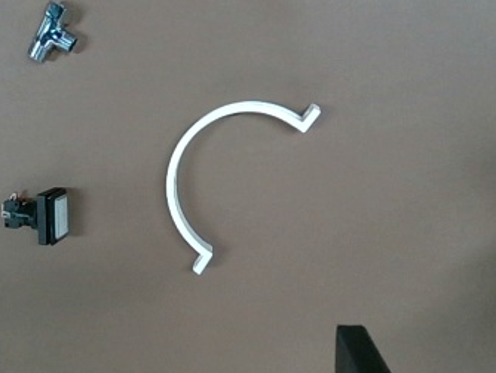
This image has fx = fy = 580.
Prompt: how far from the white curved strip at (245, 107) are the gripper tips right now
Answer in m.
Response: 0.395 m

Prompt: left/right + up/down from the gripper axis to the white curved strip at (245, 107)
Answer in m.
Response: right: 0.048 m / up: 0.042 m

